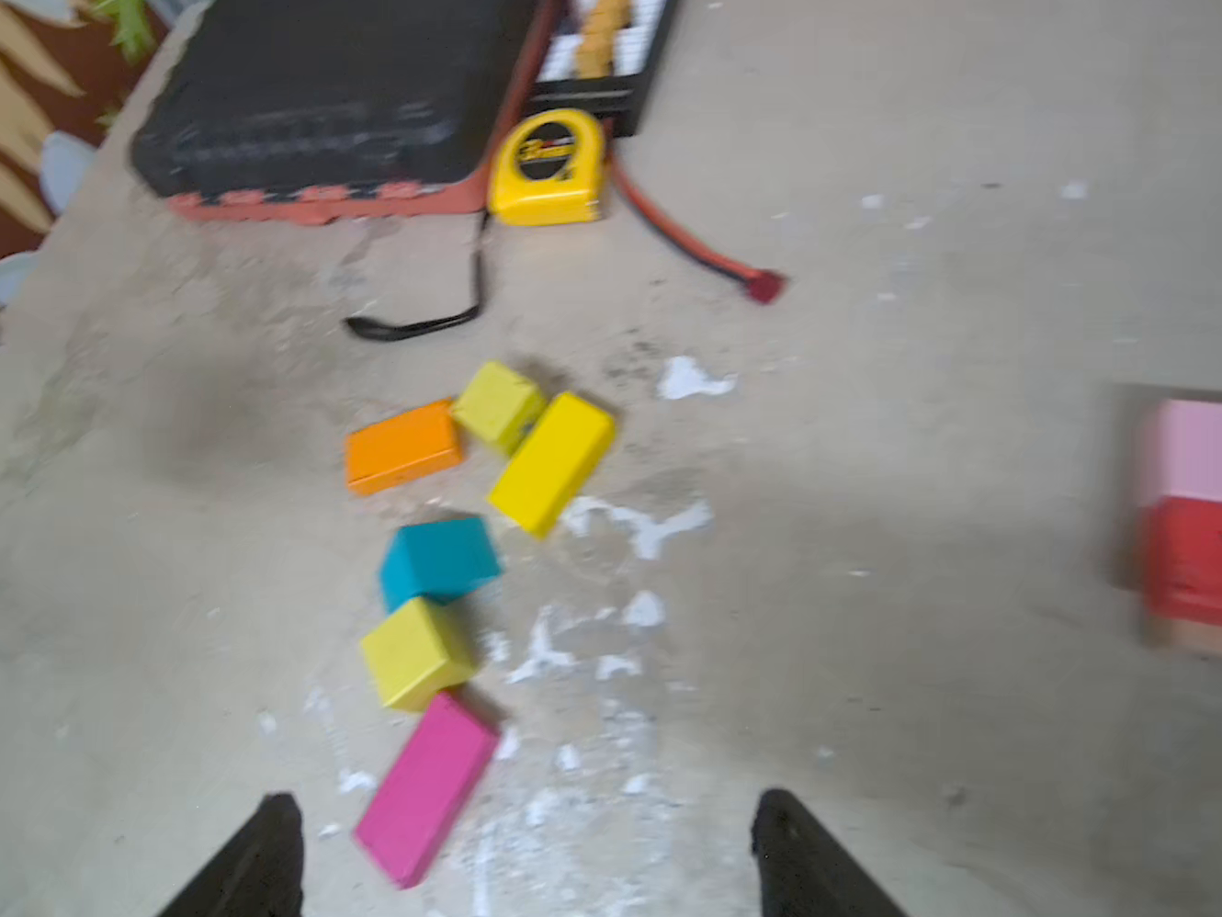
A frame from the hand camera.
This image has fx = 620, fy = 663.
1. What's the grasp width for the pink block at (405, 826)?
31 mm
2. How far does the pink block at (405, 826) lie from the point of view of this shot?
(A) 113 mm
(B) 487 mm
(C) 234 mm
C
